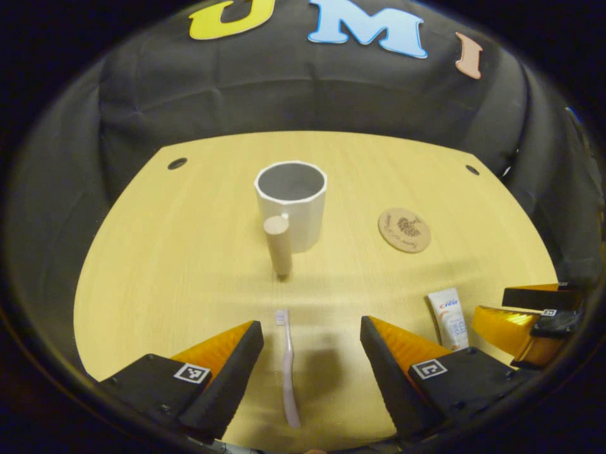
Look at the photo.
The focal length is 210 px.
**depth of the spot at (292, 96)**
17.9 in.

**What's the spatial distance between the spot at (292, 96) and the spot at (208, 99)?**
9.7 in.

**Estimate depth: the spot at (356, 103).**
18.5 in.

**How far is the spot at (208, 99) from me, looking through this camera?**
16.9 in.

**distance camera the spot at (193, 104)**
17.1 in.

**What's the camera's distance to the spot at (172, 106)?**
16.4 in.

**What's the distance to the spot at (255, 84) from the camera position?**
16.1 in.

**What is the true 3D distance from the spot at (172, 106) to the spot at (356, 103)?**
22.1 in.

